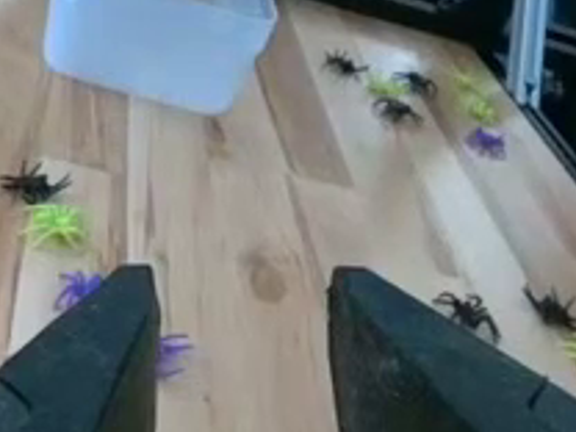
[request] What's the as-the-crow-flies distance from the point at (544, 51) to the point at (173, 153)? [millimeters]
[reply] About 475 millimeters, straight-line.
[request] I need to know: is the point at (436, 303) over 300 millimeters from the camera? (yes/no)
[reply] Yes.
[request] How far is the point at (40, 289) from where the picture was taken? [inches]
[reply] 13.8 inches or so.
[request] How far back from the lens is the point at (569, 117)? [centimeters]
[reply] Close to 87.1 centimeters.
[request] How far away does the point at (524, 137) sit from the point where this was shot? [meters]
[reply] Roughly 0.683 meters from the viewpoint.
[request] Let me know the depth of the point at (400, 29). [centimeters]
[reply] About 78.9 centimeters.
